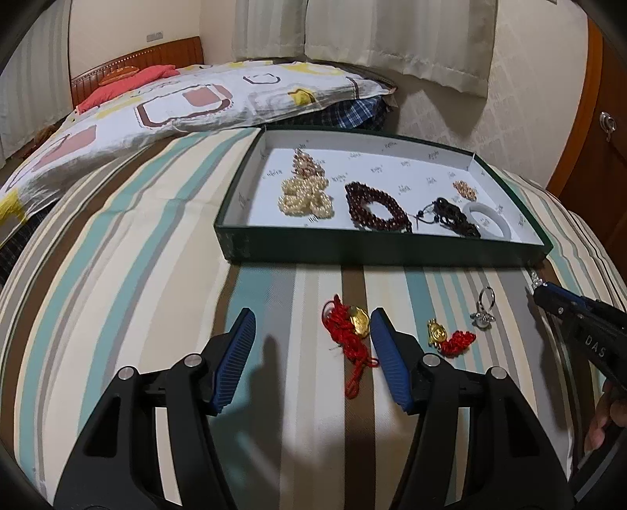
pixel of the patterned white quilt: (176, 102)
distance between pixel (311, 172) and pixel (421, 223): 12.8 cm
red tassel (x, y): (460, 343)
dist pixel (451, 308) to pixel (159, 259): 23.4 cm
